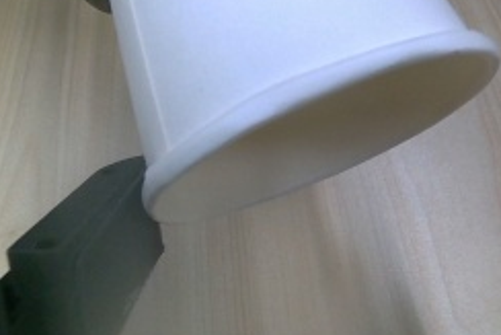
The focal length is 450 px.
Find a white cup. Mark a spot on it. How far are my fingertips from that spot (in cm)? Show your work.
Where the fingertips would meet: pixel (329, 183), depth ≈ 11.2 cm
White cup: pixel (300, 48), depth ≈ 6.2 cm
Ahead = object depth − fingertip depth = 6.2 − 11.2 = -5.0 cm
Right of the fingertips ≈ -0.8 cm
Down from the fingertips ≈ -2.3 cm
Total distance = √(ahead² + right² + down²) = √((-5.0)² + (-0.8)² + (-2.3)²) = 5.6 cm
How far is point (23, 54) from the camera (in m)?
0.223
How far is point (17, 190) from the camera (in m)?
0.186
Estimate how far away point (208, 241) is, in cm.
16.8
